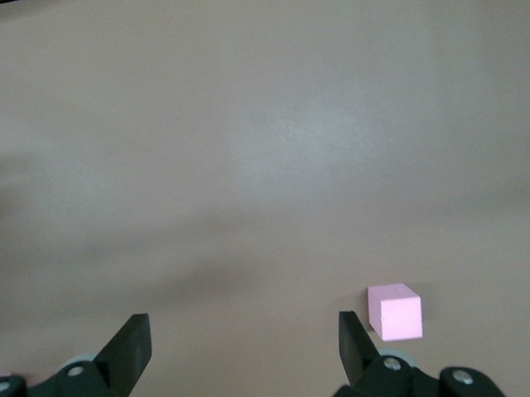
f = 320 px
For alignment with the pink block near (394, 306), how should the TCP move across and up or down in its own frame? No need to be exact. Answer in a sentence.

The alignment correction needed for the pink block near (394, 306) in the tool frame is 0.20 metres right and 0.13 metres down.

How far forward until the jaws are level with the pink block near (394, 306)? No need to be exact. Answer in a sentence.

The approach depth from the fingertips to the pink block near (394, 306) is about 0.29 metres.

